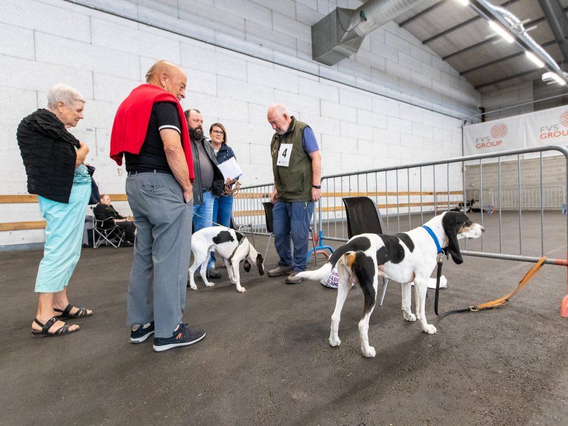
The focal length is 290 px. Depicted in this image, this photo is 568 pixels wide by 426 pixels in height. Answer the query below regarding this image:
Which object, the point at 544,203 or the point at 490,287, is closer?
the point at 490,287

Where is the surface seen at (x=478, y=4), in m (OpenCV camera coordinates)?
(4.49, -4.81, 6.42)

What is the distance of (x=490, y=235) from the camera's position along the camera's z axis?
528 cm

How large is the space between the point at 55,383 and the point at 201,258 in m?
1.39

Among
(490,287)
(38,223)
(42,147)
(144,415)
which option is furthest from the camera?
(38,223)

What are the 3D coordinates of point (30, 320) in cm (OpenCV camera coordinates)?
(-184, 78, 217)

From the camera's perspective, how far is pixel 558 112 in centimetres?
1011

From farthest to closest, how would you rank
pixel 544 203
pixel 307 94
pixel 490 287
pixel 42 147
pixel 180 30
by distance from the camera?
pixel 544 203
pixel 307 94
pixel 180 30
pixel 490 287
pixel 42 147

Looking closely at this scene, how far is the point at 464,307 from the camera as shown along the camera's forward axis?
2019 mm

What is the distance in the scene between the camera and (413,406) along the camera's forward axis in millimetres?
1073

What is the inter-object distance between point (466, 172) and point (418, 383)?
15.2m

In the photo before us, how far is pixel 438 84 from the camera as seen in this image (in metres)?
11.6

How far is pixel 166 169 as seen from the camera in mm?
1554

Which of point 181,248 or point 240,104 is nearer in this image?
point 181,248

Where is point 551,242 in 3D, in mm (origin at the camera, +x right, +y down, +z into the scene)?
(3995, 442, 4120)

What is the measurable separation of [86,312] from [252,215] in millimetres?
4348

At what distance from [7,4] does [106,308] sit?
577 cm

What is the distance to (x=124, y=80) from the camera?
5.78 metres

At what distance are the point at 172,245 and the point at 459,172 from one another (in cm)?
1490

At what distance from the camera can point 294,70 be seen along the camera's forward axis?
783cm

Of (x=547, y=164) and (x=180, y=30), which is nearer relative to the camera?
(x=180, y=30)

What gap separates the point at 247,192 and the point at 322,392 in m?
5.49

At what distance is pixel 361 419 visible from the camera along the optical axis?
1025mm
